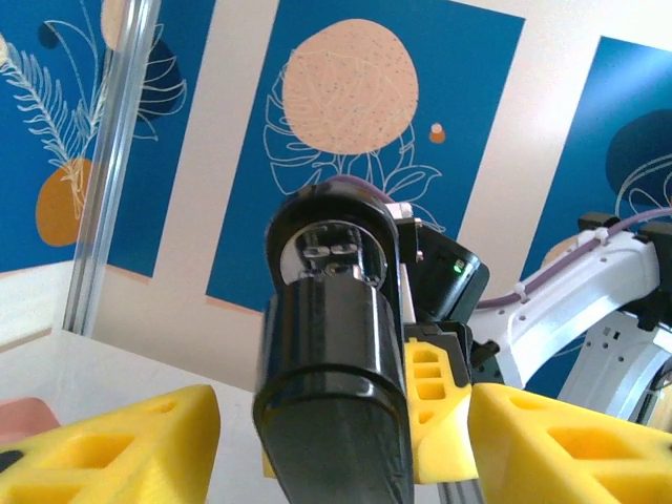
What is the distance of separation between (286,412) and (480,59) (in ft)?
2.50

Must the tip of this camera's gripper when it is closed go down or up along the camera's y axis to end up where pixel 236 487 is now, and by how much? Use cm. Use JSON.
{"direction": "down", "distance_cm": 25.4}

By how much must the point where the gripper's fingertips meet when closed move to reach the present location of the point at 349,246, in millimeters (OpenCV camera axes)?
(2, -36, 12)

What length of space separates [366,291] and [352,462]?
0.03m

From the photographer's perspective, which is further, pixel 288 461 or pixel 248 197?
pixel 248 197

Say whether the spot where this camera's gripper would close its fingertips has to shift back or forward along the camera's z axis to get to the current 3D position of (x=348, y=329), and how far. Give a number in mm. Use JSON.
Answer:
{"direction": "back", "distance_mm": 20}

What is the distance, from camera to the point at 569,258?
1.217 ft

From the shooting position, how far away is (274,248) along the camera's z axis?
10.9cm

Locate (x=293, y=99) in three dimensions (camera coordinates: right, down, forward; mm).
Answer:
(-77, -271, 735)

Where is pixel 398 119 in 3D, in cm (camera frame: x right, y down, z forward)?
(10.8, -23.0, 71.8)

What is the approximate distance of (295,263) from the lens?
0.355ft

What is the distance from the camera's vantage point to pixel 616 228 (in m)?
0.38

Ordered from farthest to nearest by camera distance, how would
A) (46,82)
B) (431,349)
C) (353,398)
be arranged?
1. (46,82)
2. (431,349)
3. (353,398)

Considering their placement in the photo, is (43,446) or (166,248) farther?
(166,248)

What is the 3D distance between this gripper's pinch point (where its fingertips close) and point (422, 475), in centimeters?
6.1

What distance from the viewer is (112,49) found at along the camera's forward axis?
71.7cm

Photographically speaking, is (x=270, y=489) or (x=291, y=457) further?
(x=270, y=489)

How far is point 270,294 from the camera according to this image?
77.0 cm

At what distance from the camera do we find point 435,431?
0.14 meters

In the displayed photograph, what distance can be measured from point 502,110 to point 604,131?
171mm

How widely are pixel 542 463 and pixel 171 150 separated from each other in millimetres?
813

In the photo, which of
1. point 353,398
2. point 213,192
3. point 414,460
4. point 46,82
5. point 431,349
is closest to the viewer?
point 353,398

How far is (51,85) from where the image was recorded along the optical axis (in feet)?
2.02

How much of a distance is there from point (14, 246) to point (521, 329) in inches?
28.18

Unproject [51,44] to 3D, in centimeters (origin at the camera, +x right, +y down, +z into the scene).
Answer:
(-41.6, -30.2, 59.7)

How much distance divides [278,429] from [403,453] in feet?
0.08

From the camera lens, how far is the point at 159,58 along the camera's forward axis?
750 mm
